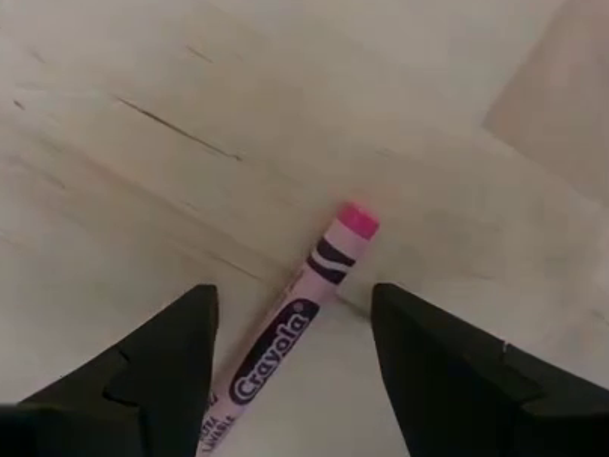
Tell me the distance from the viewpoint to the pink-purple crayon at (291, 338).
10.1 centimetres.
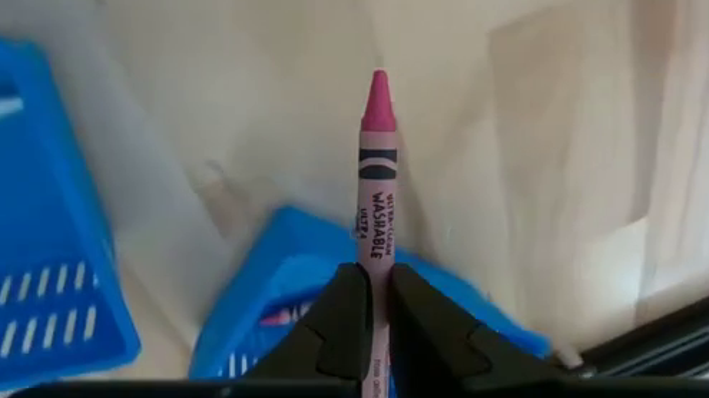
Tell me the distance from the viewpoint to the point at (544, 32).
20.2 centimetres.
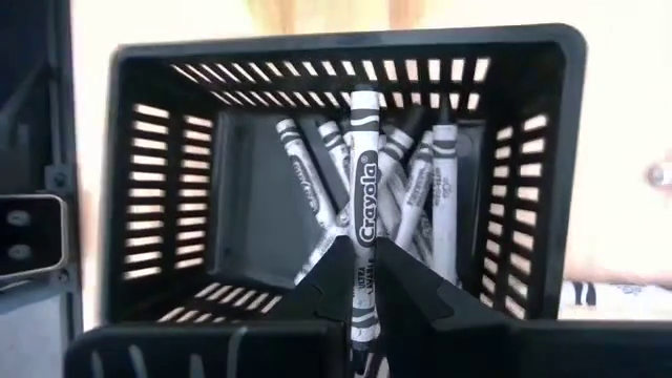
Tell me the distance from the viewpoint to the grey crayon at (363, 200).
9.9 centimetres.
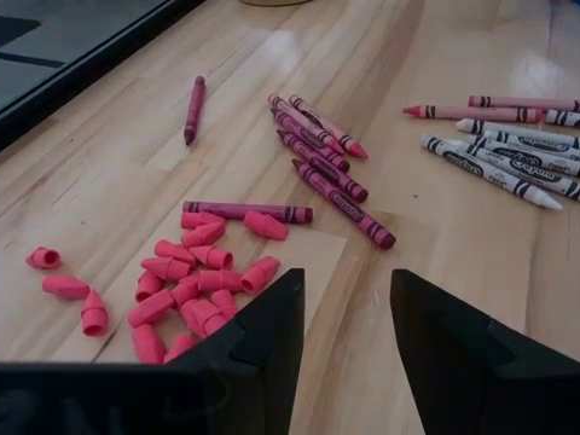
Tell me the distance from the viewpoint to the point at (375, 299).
18.6 centimetres.
